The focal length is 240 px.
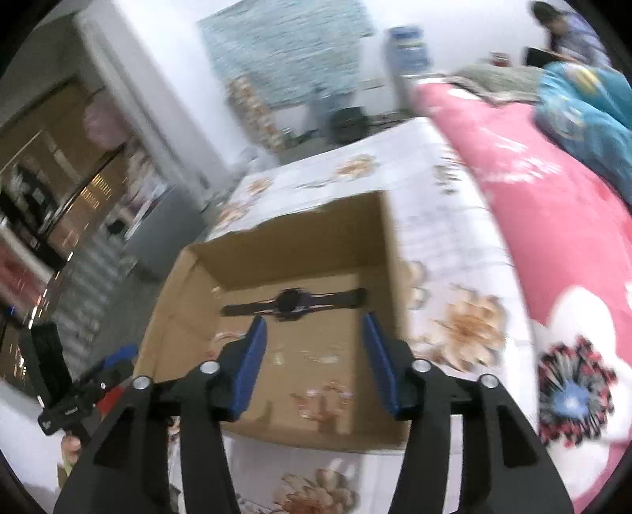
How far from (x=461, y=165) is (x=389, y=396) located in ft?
1.384

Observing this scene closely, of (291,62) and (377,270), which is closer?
(377,270)

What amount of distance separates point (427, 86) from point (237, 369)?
838 mm

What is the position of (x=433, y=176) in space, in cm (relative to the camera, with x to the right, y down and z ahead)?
(20.1, -14.3, 35.3)

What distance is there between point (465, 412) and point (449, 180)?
36.3 centimetres

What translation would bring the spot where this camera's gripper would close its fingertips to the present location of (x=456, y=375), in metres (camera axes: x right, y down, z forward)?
(0.138, 0.073, 0.058)

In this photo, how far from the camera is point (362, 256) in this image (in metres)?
0.310

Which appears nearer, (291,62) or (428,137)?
(428,137)

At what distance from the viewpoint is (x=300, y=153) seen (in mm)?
1805

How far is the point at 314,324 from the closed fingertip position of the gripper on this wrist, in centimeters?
17.6

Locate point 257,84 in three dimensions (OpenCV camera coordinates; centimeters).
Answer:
(-46.2, -148.3, 159.7)

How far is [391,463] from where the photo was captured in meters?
0.165

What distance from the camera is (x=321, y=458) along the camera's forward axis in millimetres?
194

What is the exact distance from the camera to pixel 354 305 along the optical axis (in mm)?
292

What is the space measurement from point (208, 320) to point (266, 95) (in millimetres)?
2012

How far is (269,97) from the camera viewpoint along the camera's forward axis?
1.696 m

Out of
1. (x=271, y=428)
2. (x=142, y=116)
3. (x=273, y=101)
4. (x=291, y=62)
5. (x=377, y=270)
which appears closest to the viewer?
(x=271, y=428)

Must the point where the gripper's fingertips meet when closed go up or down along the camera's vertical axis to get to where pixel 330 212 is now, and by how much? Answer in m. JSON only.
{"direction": "up", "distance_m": 0.090}

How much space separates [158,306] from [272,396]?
191 millimetres

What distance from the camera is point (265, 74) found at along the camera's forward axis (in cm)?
152.7

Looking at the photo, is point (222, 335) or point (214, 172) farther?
point (214, 172)

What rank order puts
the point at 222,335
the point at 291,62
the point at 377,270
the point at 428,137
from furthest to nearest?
the point at 291,62
the point at 428,137
the point at 222,335
the point at 377,270

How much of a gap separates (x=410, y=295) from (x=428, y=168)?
0.789 feet

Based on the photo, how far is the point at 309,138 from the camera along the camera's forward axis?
1.925 metres

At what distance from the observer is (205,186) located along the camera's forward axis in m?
1.850

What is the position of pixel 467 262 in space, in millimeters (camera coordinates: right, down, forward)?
(181, 1, 244)

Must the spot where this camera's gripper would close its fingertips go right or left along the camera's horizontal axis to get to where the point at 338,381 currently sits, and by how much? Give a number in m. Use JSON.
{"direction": "right", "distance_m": 0.027}
